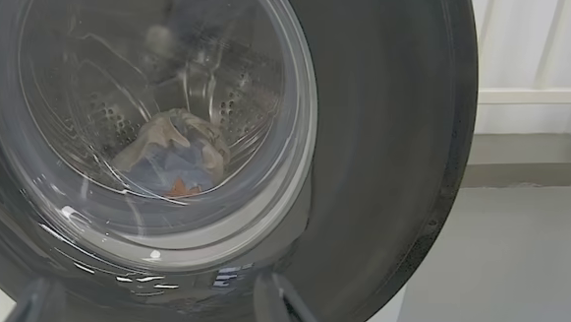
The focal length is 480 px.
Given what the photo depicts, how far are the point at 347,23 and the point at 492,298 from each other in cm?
79.3

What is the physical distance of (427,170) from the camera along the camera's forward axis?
1.014 ft

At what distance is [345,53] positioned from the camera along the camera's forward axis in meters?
0.304

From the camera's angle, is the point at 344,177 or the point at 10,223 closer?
the point at 344,177

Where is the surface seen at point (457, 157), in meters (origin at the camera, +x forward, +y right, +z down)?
(0.304, 0.095, -0.001)

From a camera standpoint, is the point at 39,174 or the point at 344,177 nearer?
the point at 344,177

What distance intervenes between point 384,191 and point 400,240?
0.035 metres

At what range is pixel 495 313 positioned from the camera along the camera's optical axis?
90.0 centimetres

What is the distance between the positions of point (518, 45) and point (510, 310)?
32.39 inches

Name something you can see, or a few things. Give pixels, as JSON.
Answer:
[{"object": "clothes", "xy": [175, 153]}]

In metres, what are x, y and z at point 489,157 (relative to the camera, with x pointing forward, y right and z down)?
(1.457, 0.539, -0.005)

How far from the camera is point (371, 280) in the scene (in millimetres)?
348

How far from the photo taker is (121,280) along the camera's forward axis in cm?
42.2

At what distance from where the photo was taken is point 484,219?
1.238 meters

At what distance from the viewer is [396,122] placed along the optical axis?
12.04 inches

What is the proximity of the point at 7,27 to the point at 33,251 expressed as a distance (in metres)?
0.209

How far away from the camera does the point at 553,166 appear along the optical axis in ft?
4.711
